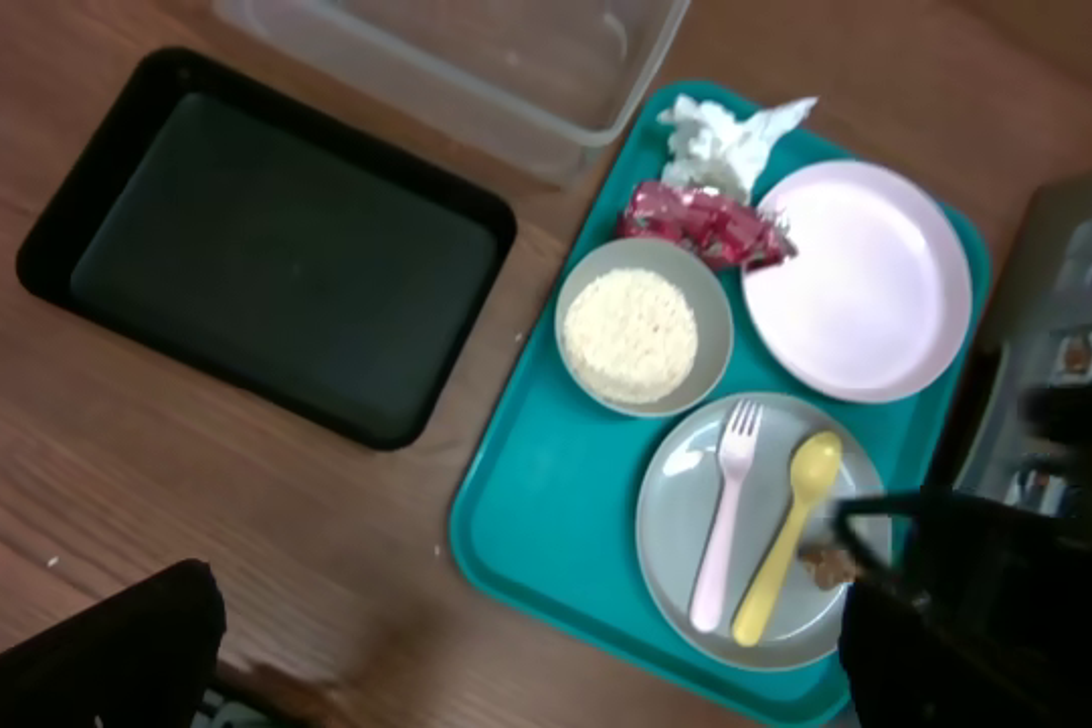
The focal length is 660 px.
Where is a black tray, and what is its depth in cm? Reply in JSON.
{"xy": [245, 235], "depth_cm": 45.3}
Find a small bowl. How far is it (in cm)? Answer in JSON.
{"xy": [646, 253], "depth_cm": 45.3}
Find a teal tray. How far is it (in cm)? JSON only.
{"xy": [542, 514], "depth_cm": 44.9}
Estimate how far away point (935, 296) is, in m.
0.508
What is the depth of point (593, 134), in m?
0.395
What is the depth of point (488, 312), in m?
0.469
